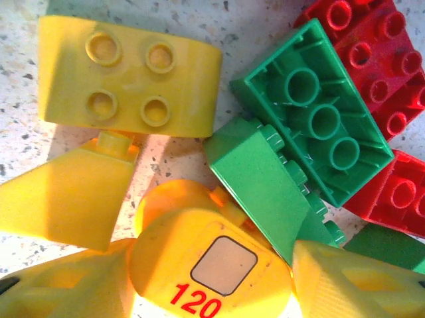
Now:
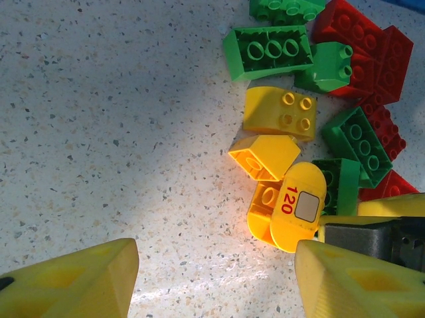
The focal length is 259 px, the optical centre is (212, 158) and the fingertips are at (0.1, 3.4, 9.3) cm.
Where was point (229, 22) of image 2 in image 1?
out of view
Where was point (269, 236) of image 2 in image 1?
out of view
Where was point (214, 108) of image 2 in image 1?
out of view
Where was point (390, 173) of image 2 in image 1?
[394, 161]
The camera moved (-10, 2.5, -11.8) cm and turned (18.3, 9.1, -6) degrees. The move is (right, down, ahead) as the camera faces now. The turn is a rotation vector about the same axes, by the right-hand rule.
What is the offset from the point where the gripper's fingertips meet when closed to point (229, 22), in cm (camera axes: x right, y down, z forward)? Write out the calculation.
In image 1: out of view, so can't triangulate
Depth by eye ≈ 19.8 cm
Right of the camera = (x − centre x) × depth / focal length = (229 − 212) × 19.8 / 259 = 1.3 cm
Down from the camera = (y − centre y) × depth / focal length = (22 − 158) × 19.8 / 259 = -10.4 cm
From the fingertips = (right, down, depth) − fingertips = (1.3, -10.4, 19.8) − (0.1, 3.4, 9.3) = (1.2, -13.8, 10.5) cm
Would the fingertips close on that exact spot? no
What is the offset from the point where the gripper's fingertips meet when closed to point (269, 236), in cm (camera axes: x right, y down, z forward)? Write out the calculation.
In image 1: out of view, so can't triangulate
Depth by eye ≈ 17.7 cm
Right of the camera = (x − centre x) × depth / focal length = (269 − 212) × 17.7 / 259 = 3.9 cm
Down from the camera = (y − centre y) × depth / focal length = (236 − 158) × 17.7 / 259 = 5.3 cm
From the fingertips = (right, down, depth) − fingertips = (3.9, 5.3, 17.7) − (0.1, 3.4, 9.3) = (3.8, 1.9, 8.4) cm
Would the fingertips close on that exact spot? no
